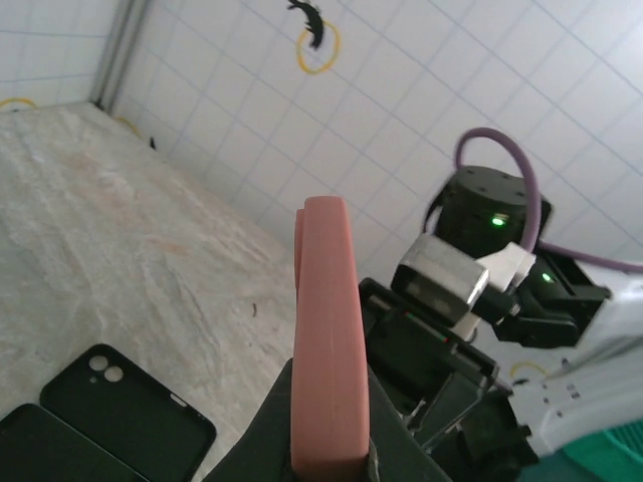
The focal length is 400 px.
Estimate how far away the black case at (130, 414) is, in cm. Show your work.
Real size ≈ 14.9 cm
Edge pixels: (65, 369), (200, 462)
Size in pixels = √((200 − 65)² + (462 − 369)²) = 164 px
Depth = focal length × real size ÷ size in pixels = 400 × 14.9 ÷ 164 = 36.3 cm
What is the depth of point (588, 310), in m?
0.30
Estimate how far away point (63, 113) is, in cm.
61.6
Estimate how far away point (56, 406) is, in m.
0.33
